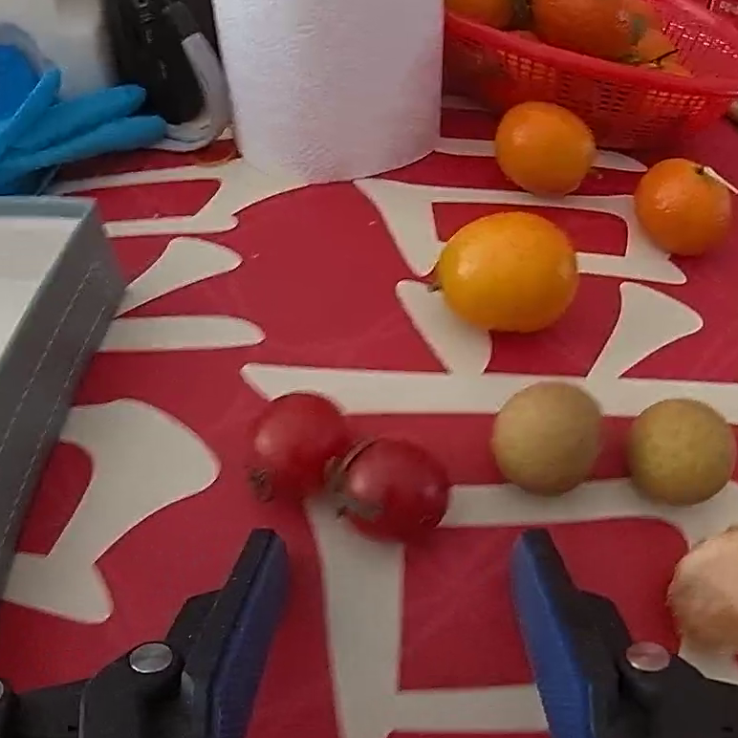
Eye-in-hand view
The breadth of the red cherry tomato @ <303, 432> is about 2.1 centimetres.
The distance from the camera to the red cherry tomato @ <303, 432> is 12.4 centimetres.
